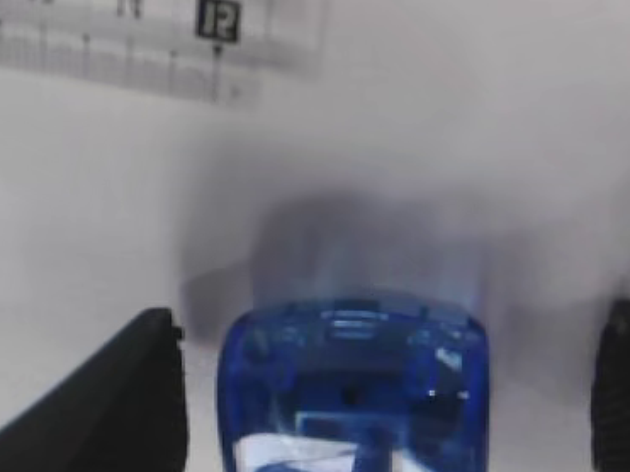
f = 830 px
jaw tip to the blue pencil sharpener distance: 1.4 cm
